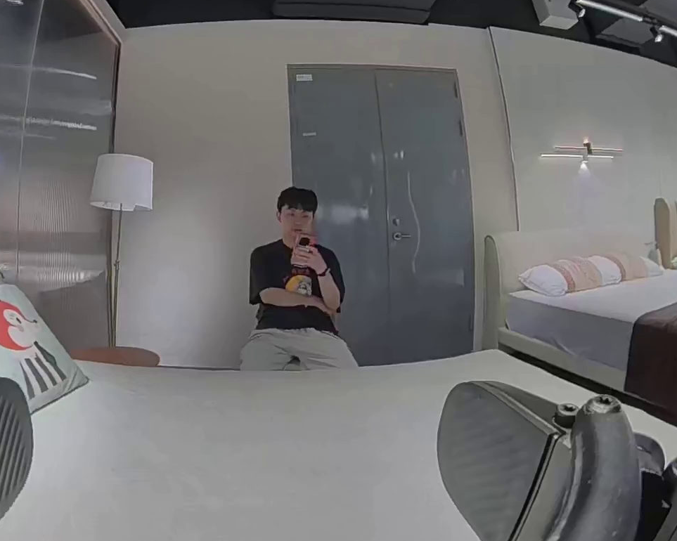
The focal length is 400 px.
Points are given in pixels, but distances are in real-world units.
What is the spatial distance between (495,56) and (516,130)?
689 millimetres

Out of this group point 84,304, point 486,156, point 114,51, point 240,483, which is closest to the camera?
point 240,483

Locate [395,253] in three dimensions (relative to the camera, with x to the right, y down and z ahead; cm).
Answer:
(43.4, -11.7, 305.2)

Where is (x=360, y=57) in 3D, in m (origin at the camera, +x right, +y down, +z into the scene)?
(0.239, -1.671, 2.905)

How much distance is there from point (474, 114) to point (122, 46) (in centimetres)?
301.1

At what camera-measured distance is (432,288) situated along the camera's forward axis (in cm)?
313.0

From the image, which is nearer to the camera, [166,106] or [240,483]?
[240,483]

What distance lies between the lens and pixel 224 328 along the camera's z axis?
2830 millimetres

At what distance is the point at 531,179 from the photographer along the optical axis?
3220 mm

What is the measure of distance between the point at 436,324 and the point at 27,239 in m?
2.843

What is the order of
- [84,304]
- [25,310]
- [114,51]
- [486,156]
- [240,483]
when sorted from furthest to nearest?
[486,156] → [114,51] → [84,304] → [25,310] → [240,483]

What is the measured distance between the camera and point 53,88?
163.5 centimetres

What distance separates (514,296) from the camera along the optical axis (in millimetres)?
2874

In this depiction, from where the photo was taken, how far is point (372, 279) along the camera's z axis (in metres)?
3.032

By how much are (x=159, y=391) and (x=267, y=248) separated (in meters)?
1.019

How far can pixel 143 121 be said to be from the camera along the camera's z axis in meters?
2.622

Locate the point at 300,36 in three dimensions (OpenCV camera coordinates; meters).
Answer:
(-0.234, -1.845, 2.803)

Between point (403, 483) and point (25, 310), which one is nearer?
point (403, 483)

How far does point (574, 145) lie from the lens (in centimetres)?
329.7

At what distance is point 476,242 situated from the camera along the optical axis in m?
3.173

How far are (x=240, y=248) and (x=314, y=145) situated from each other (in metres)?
0.946

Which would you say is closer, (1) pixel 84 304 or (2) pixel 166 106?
(1) pixel 84 304

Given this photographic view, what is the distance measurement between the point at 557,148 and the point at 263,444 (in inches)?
140.15
